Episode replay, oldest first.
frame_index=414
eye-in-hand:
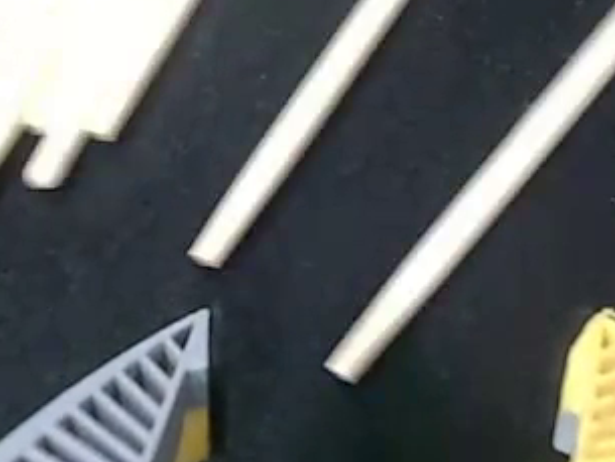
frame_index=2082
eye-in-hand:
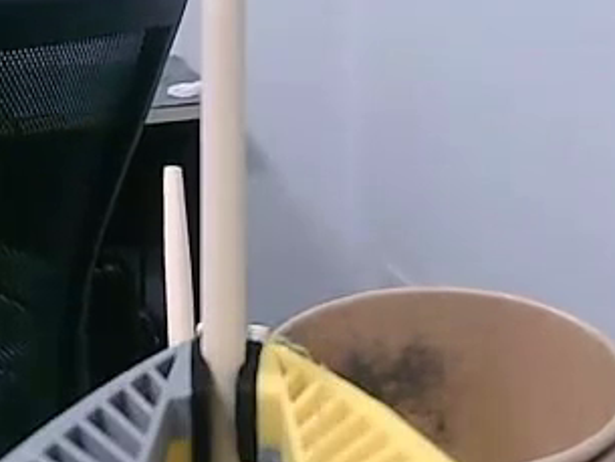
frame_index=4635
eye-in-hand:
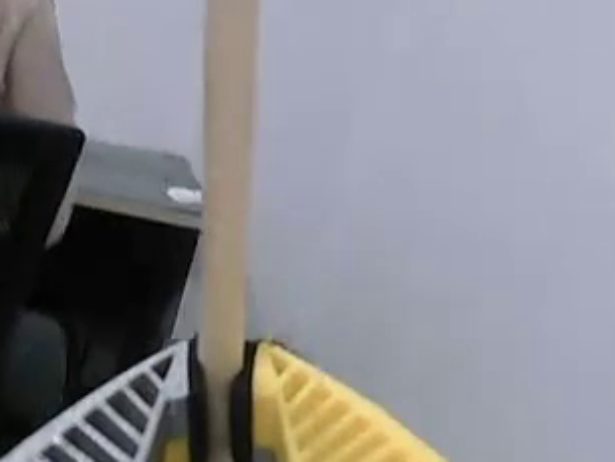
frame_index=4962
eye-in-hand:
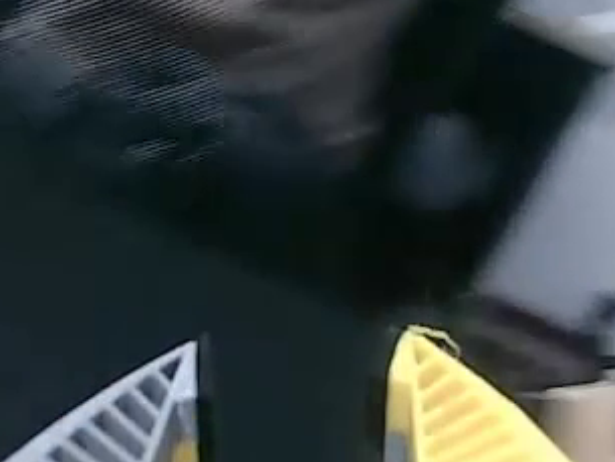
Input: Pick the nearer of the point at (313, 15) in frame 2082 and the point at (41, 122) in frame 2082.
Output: the point at (41, 122) in frame 2082
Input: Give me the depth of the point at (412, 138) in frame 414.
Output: approx. 0.172 m
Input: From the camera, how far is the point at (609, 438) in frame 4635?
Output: approx. 0.974 m
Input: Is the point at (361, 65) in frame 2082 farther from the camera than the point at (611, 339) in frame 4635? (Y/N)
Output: Y
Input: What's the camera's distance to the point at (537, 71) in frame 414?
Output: approx. 0.176 m
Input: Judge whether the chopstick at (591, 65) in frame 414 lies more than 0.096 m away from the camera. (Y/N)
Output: Y
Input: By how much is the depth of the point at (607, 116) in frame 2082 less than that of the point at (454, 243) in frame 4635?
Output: 0.273 m
